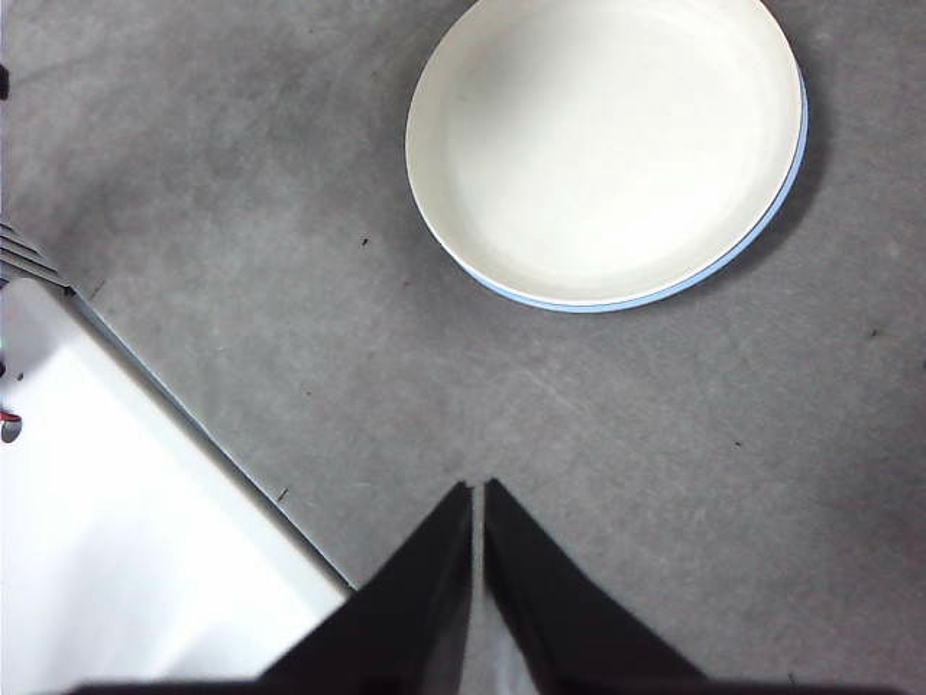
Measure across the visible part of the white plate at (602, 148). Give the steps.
Real span ≈ 20.6 cm
Edge pixels: (407, 155), (800, 155)
Span in pixels = 800 - 407 = 393 px
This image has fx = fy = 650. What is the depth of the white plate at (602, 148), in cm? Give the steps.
Depth = focal length × real span / span in pixels = 650 × 20.6 / 393 = 34.1 cm
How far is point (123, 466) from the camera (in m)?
0.41
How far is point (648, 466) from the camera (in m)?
0.31
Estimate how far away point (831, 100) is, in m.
0.34
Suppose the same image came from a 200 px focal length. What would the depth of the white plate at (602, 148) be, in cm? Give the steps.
Depth = focal length × real span / span in pixels = 200 × 20.6 / 393 = 10.5 cm
